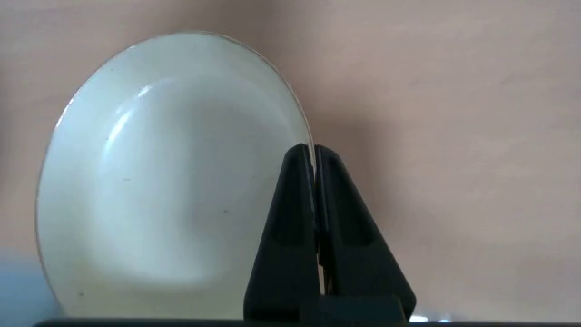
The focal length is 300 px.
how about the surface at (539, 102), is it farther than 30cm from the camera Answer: No
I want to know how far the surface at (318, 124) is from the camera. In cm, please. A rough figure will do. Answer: Approximately 19cm
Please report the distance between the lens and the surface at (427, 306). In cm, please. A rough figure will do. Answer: Approximately 17cm
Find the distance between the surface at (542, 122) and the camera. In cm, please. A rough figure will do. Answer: Approximately 16cm
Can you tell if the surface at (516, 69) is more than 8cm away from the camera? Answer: Yes
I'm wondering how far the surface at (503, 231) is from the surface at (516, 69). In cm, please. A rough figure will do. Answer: Approximately 9cm
